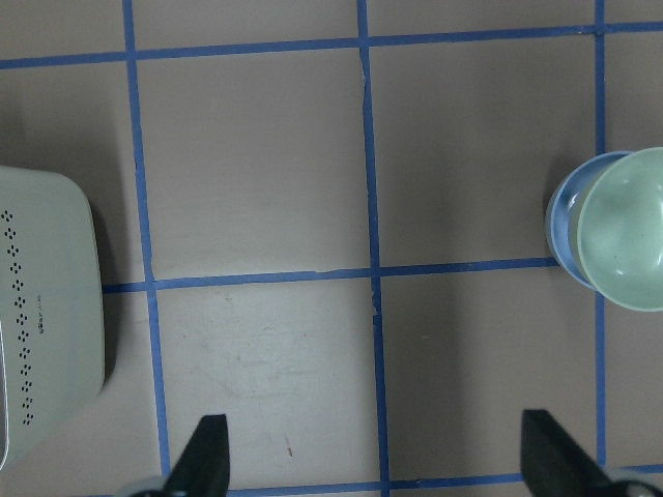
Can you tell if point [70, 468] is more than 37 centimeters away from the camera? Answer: Yep
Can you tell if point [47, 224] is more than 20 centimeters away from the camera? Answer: Yep
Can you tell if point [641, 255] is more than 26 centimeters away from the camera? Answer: Yep
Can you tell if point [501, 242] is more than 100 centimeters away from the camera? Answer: Nope
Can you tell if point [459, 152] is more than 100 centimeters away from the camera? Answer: Nope
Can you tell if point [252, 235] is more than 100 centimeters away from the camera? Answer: Nope
